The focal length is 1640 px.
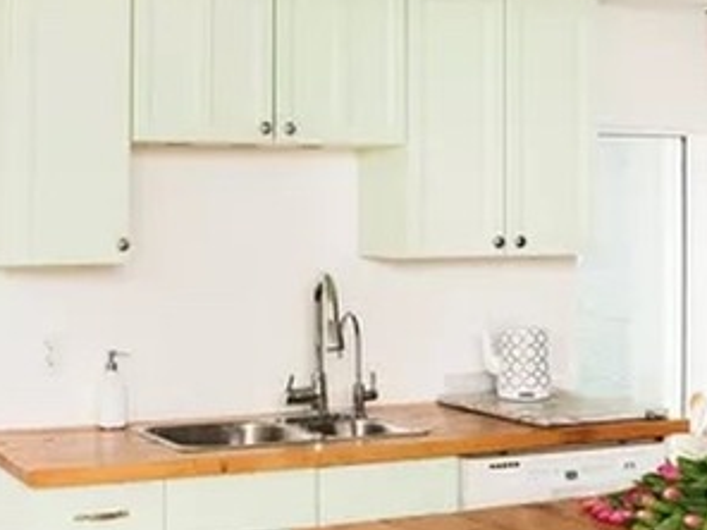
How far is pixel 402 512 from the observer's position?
4.38 metres

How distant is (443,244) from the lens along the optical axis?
4.89 m

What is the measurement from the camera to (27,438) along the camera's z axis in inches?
176

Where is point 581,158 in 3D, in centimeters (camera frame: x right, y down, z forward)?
(70, -33, 509)

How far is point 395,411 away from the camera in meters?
5.03

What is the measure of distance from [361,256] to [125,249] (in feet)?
2.88

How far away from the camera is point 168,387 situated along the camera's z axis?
4.79 metres

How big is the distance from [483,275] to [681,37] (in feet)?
3.69

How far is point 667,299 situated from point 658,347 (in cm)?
18

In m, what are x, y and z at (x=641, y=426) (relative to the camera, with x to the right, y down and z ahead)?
(0.83, 0.46, 4.70)

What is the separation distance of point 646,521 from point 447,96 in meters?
1.99

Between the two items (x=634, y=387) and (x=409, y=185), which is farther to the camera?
(x=634, y=387)

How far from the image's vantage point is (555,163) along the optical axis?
5.06 m

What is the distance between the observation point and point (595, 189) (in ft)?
16.9

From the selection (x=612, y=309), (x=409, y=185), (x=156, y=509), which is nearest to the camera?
(x=156, y=509)

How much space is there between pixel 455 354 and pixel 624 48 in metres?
1.19

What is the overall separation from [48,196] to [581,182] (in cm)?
167

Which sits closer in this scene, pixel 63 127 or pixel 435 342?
pixel 63 127

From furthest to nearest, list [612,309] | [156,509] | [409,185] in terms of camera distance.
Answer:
[612,309] → [409,185] → [156,509]

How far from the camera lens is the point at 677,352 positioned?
6.04 meters

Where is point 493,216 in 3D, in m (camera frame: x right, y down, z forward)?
(0.42, -0.15, 4.97)

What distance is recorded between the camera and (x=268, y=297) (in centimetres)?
494

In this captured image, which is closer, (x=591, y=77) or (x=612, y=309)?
(x=591, y=77)
